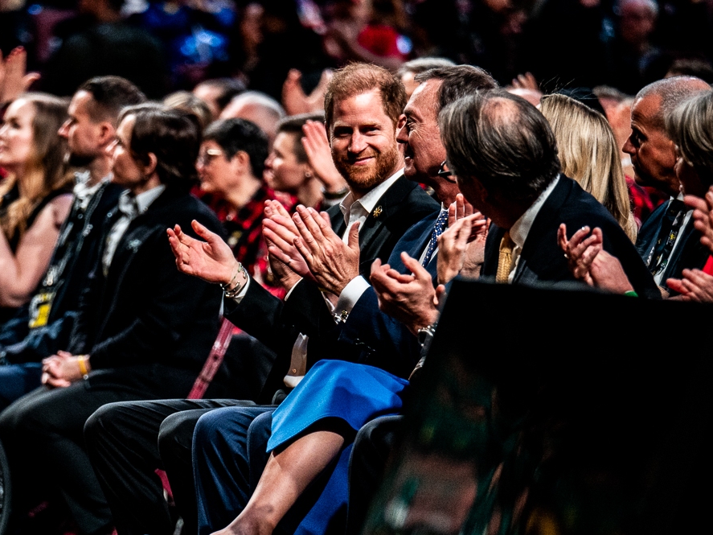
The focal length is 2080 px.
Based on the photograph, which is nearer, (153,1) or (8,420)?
(8,420)

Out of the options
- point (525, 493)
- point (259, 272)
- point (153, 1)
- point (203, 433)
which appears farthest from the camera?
point (153, 1)

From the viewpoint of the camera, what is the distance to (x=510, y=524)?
13.6 feet

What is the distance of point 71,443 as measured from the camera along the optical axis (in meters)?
7.78

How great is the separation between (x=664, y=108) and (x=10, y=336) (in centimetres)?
408

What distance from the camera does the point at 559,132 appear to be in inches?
252

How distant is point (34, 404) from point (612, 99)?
3.82 metres

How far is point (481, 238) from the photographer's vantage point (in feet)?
19.1

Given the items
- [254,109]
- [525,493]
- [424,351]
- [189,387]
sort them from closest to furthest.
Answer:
[525,493] < [424,351] < [189,387] < [254,109]

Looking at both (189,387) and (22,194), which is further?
(22,194)

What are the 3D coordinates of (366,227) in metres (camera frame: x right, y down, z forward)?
(0.03, -0.13, 6.55)

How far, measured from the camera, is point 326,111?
22.9 ft

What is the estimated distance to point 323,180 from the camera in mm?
8609

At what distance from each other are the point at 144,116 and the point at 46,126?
5.74 feet

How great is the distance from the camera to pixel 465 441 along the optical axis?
4247mm

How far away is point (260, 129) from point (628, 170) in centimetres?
249

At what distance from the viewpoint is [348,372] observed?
551 centimetres

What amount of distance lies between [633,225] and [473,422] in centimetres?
232

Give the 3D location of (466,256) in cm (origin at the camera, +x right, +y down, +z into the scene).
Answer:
(31, -3, 591)

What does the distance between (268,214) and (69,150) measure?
4150 millimetres

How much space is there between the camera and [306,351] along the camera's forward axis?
646cm

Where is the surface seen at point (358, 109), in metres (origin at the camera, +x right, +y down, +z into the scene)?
(0.01, -0.51, 6.76)
